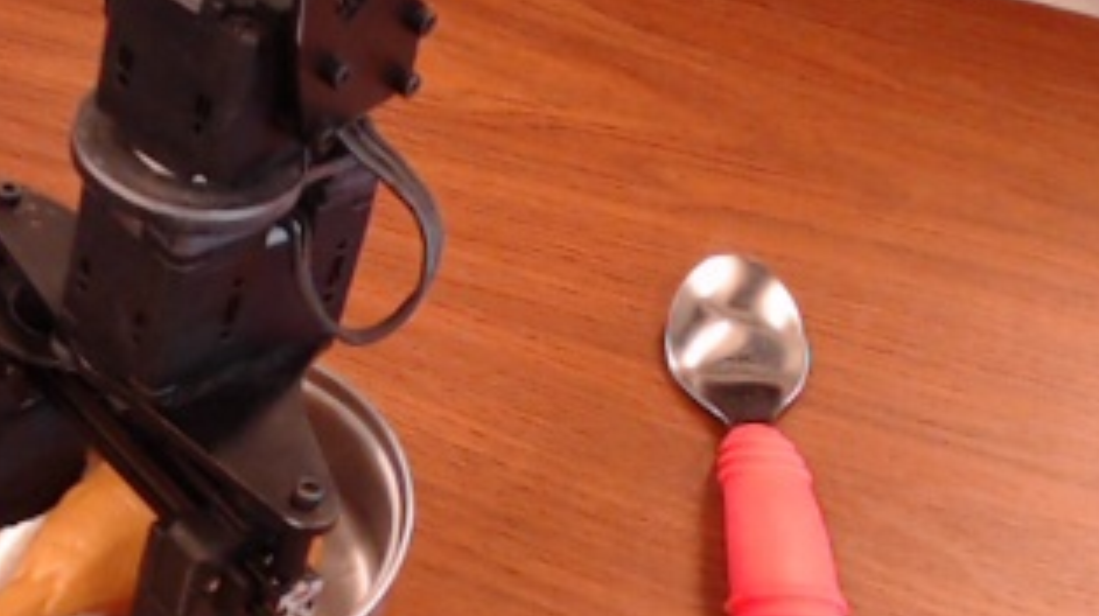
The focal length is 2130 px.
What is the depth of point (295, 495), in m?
0.362
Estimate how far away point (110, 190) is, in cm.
34.2
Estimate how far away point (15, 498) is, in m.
0.433
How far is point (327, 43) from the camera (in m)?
0.326
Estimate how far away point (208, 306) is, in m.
0.363
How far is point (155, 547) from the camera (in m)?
0.376
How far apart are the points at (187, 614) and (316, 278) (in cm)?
6.4
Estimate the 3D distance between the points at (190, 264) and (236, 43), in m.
0.043
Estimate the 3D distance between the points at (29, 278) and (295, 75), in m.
0.084
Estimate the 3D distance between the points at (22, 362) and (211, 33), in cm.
10.3
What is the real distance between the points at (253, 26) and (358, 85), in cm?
2.8
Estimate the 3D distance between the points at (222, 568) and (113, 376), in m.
0.039
